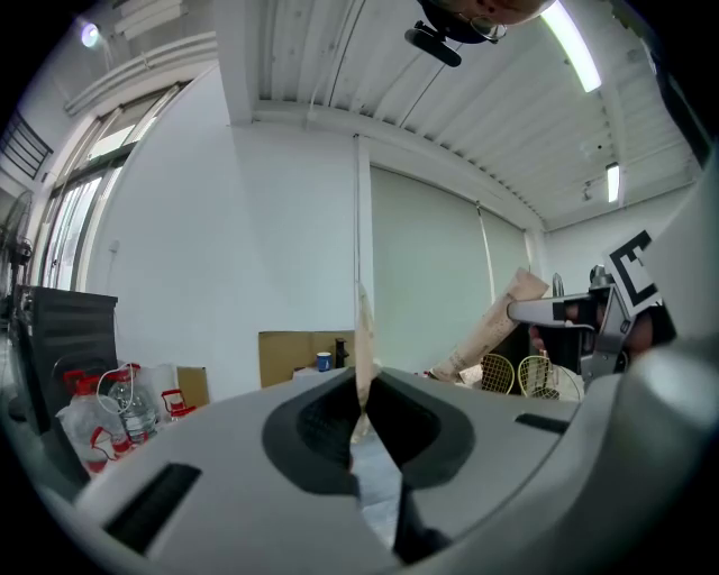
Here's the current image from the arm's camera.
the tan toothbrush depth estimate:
Can't see any tan toothbrush
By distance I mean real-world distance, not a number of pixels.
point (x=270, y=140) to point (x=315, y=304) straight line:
53.1 inches
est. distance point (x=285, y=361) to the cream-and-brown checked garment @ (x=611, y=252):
Not found
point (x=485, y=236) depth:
76.4 inches
